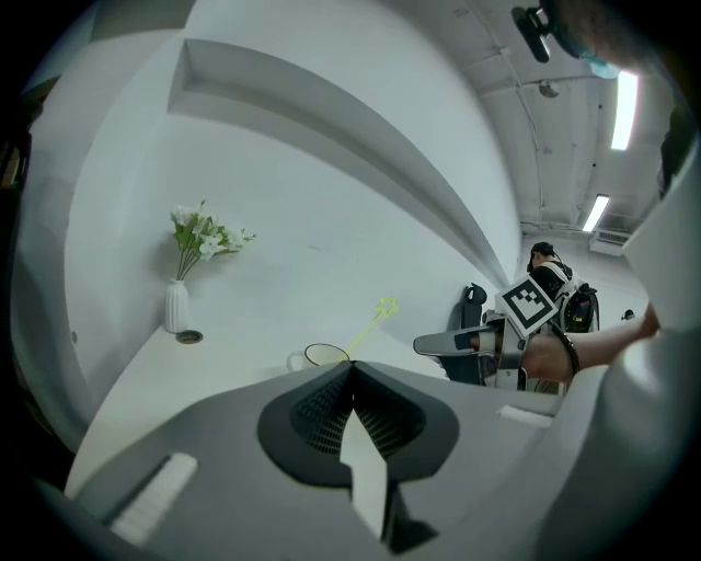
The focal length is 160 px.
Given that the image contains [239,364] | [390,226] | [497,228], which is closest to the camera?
[239,364]

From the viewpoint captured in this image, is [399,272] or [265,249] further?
[399,272]

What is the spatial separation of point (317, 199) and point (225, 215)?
27.5 cm

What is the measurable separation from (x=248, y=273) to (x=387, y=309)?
58.9 cm

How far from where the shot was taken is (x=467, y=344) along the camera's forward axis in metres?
0.18

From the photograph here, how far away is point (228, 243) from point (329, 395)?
38.8 centimetres

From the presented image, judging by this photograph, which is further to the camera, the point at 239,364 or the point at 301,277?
the point at 301,277

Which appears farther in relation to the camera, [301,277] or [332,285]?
[332,285]

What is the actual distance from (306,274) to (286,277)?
64mm

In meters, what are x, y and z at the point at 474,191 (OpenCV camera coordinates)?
(0.737, -0.527, 0.775)

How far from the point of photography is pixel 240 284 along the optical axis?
41.6 cm

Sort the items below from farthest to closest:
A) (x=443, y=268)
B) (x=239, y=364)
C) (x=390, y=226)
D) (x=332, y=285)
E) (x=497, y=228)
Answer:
1. (x=497, y=228)
2. (x=443, y=268)
3. (x=390, y=226)
4. (x=332, y=285)
5. (x=239, y=364)

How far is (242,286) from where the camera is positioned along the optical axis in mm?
421

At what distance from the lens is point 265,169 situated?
39.1cm

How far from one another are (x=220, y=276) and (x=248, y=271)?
0.08 metres

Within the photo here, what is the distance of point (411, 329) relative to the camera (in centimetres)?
90.2

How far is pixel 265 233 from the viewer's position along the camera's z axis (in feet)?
1.42

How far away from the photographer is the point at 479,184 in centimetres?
81.3

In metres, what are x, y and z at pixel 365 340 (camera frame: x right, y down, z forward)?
(0.055, 0.224, 0.590)

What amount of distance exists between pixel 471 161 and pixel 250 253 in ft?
4.01

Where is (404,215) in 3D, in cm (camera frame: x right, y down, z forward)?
(25.0, -29.8, 71.3)

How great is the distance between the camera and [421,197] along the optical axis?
0.75 metres

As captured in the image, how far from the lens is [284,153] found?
40.6 centimetres
